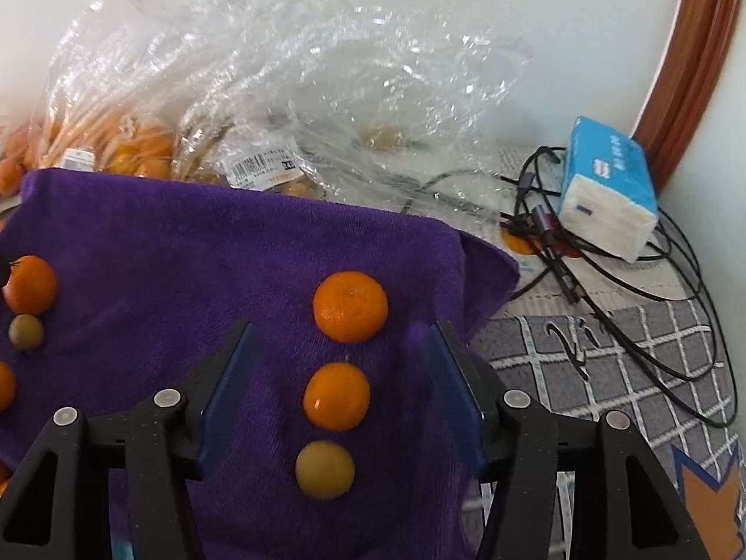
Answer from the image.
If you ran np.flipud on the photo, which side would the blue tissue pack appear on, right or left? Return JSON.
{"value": "right"}
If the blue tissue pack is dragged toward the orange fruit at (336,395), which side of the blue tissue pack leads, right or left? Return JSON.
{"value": "left"}
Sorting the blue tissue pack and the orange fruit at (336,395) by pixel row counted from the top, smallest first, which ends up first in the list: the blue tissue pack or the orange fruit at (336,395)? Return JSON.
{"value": "the blue tissue pack"}
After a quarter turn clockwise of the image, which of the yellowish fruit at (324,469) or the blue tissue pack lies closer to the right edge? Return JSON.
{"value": "the blue tissue pack"}
